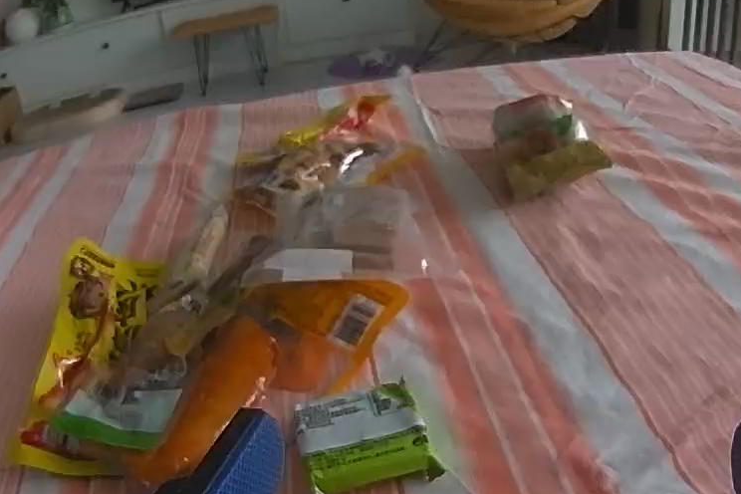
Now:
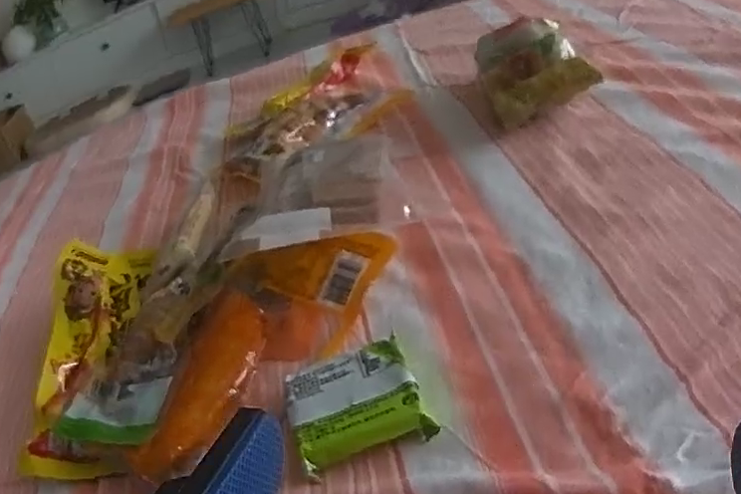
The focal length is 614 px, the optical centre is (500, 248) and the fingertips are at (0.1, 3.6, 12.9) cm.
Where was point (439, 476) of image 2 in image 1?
out of view
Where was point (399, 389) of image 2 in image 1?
[410, 431]
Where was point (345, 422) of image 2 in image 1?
[355, 455]
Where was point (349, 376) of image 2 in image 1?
[359, 413]
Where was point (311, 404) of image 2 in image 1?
[321, 435]
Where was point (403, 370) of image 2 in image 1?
[414, 414]
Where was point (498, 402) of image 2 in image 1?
[499, 455]
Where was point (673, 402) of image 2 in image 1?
[659, 470]
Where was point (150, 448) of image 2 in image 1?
[155, 456]
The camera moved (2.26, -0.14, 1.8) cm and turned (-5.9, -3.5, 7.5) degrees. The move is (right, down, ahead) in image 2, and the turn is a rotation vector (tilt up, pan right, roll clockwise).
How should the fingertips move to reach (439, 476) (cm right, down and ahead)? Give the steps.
In image 1: out of view, so can't triangulate
Depth by eye ≈ 18.9 cm
Right of the camera ≈ -2.0 cm
Down from the camera ≈ 7.4 cm
From the fingertips = (right, down, depth) − fingertips = (-2.0, 7.4, 18.9) − (0.1, 3.6, 12.9) = (-2.1, 3.8, 6.0) cm
Is that point where the fingertips would close? no
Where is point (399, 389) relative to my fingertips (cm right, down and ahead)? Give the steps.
In image 1: (410, 431)
Lens distortion: small
Corrected for the turn = (410, 431) rotated by (5.9, 3.5, -7.5) degrees = (470, 371)
Parallax in x = 470 − 399 = 71 px
Pixels from centre = 470 − 500 = -30 px
Depth = (focal length × move right − pixels from centre × move ahead) / parallax = (614 × 2.26 − (-30) × 1.8) / 71 = (1387.64 − (-54)) / 71 = 1441.64 / 71 = 20.3 cm
Right of the camera ≈ -3.4 cm
Down from the camera ≈ 4.8 cm
From the fingertips = (right, down, depth) − fingertips = (-3.4, 4.8, 20.3) − (0.1, 3.6, 12.9) = (-3.5, 1.2, 7.4) cm
Is that point where the fingertips would close? no
